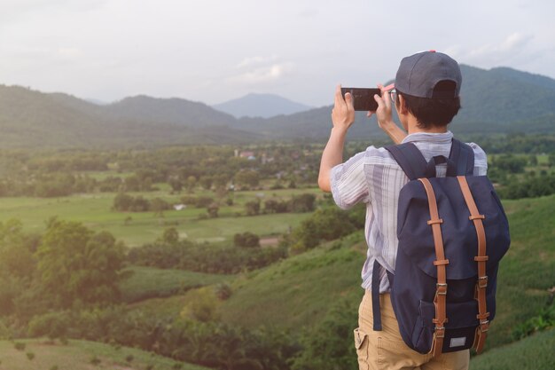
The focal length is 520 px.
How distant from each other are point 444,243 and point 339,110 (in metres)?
0.50

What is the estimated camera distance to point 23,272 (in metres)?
14.7

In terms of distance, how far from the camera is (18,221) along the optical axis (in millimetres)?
15867

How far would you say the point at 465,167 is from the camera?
1285 mm

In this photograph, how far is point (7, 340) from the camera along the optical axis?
25.9 ft

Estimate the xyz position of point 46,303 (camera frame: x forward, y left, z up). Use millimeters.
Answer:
(13023, 5760, -2963)

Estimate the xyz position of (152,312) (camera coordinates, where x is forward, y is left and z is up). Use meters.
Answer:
(14.49, 3.46, -3.54)

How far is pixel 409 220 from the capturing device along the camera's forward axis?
1.16 m

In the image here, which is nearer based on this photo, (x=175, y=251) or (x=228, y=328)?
(x=228, y=328)

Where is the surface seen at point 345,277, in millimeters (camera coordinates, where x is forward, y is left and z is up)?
(11773, -1529, -2079)

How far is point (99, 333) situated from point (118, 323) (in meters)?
0.39

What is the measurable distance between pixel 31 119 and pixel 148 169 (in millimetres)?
13856

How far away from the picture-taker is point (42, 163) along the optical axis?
27.8 m

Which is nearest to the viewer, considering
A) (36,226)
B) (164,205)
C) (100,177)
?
(36,226)

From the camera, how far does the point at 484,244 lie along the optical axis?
44.8 inches

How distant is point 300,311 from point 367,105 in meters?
10.2

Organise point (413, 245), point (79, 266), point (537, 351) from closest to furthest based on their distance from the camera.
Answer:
point (413, 245), point (537, 351), point (79, 266)

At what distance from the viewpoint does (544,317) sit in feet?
19.5

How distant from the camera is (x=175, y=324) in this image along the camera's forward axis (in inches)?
388

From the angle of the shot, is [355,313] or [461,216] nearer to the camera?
[461,216]

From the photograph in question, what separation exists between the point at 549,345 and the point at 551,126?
68.7 m

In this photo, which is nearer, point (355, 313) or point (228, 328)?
point (355, 313)

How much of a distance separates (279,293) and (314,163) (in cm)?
1824
